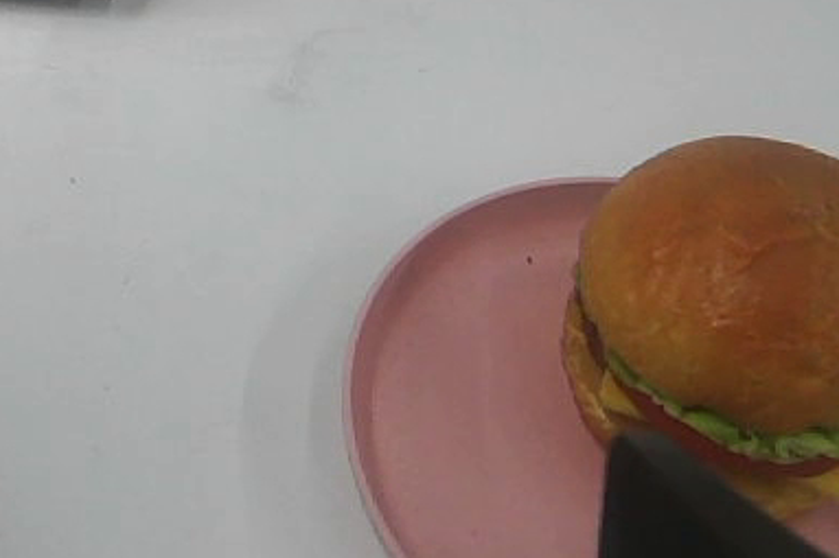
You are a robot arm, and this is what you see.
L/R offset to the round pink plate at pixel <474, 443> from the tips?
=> Right: 2.6 inches
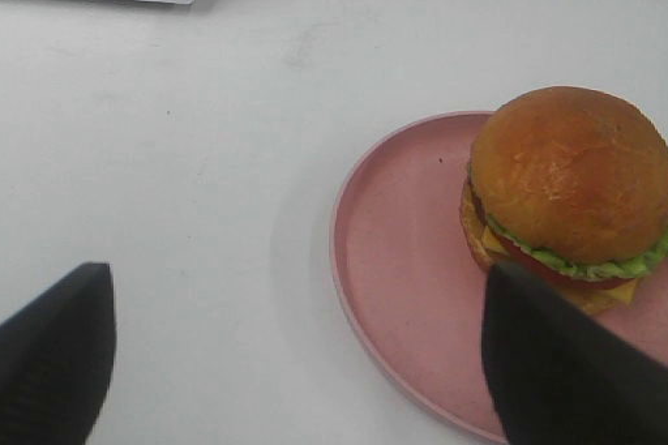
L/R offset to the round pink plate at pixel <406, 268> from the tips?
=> Right: 2.6 inches
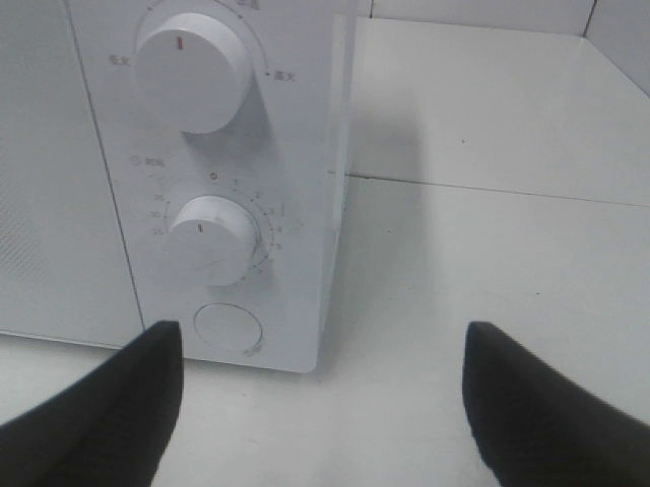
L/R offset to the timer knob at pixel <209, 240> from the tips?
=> Left: 1.8 inches
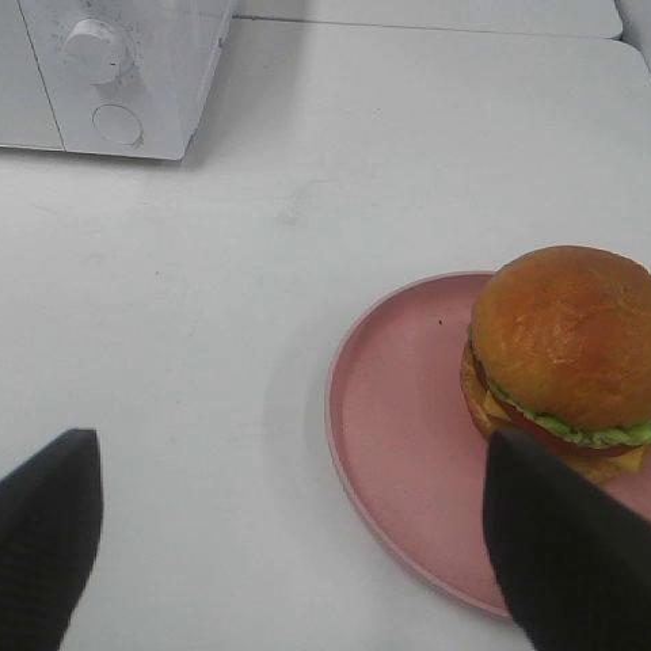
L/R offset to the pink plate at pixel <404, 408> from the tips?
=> Right: 2.6 inches
